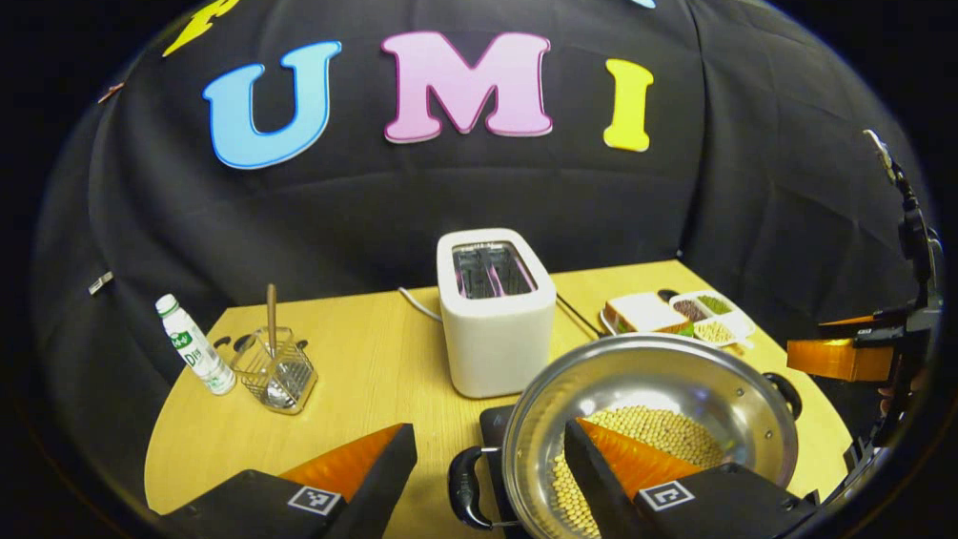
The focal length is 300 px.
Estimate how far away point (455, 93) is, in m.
0.521
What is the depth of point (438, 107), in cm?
53.4
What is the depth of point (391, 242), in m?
0.684
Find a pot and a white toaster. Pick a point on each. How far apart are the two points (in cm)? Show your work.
Pot: pixel (653, 370), depth ~ 26.3 cm
White toaster: pixel (483, 318), depth ~ 29.8 cm
Gap across the image ~ 18.1 cm
Depth gap = 29.8 - 26.3 = 3.5 cm
Straight-line distance = sqrt(gap across the image**2 + depth gap**2) = sqrt(18.1**2 + 3.5**2) = 18.4 cm
